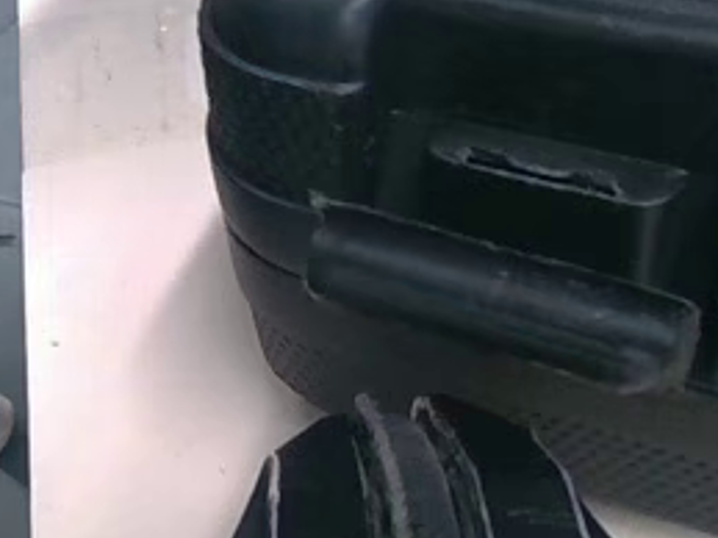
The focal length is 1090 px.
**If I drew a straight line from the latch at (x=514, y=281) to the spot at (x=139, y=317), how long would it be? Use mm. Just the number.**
69

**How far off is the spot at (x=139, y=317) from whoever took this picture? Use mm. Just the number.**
141

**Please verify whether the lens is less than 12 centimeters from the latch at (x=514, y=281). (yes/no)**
Yes

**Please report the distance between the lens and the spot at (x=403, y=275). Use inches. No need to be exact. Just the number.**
4

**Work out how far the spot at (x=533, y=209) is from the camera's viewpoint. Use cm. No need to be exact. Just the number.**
8

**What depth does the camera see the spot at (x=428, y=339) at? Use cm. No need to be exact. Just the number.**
10

